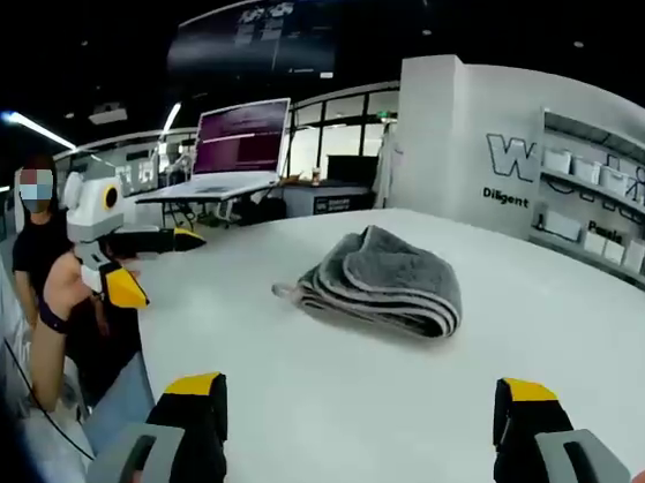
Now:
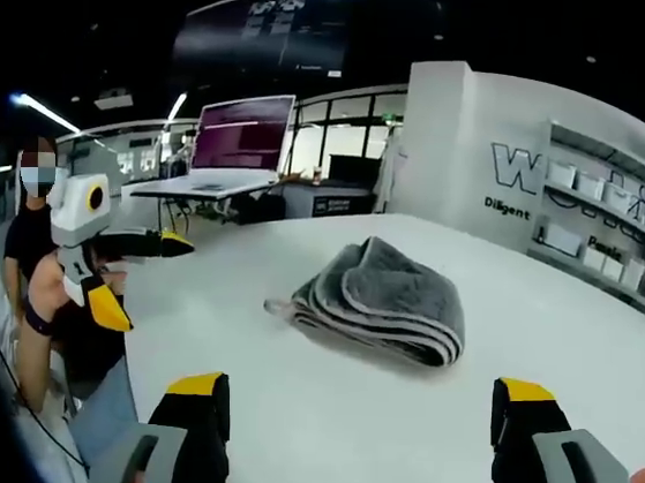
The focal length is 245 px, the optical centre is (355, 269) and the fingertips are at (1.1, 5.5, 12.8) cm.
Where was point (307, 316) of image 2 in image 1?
[313, 299]
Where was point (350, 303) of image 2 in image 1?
[351, 282]
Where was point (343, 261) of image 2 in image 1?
[343, 248]
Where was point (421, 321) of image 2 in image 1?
[419, 294]
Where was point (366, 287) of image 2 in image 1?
[366, 268]
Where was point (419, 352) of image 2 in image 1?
[418, 324]
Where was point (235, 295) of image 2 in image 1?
[243, 287]
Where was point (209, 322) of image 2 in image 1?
[220, 310]
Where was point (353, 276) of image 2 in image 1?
[354, 259]
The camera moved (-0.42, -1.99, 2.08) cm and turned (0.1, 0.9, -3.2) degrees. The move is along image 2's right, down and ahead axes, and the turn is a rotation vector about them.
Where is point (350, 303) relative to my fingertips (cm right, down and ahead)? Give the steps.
Same point in image 1: (351, 282)
Lens distortion: small
Without the rotation = (351, 282) rotated by (-0.1, -0.9, 3.2) degrees = (346, 282)
Shift in y = 282 − 303 = -21 px
Pixels from centre = 282 − 269 = 13 px
Depth = (focal length × move down − pixels from centre × move ahead) / shift = (245 × (-1.99) − 13 × 2.08) / (-21) = (-487.55 − 27.04) / (-21) = -514.59 / (-21) = 24.5 cm
Right of the camera = (x − centre x) × depth / focal length = (350 − 355) × 24.5 / 245 = -0.5 cm
Down from the camera = (y − centre y) × depth / focal length = (303 − 269) × 24.5 / 245 = 3.4 cm
Offset = (right, down, depth) − fingertips = (-0.5, 3.4, 24.5) − (1.1, 5.5, 12.8) = (-1.6, -2.1, 11.7) cm
Between the fingers? no
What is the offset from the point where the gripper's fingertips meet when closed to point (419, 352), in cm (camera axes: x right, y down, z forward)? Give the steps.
Same point in image 1: (418, 324)
Lens distortion: too large to triangulate
Depth by eye ≈ 23.6 cm
Right of the camera ≈ 6.5 cm
Down from the camera ≈ 8.5 cm
Offset = (right, down, depth) − fingertips = (6.5, 8.5, 23.6) − (1.1, 5.5, 12.8) = (5.4, 3.0, 10.8) cm
Between the fingers? no
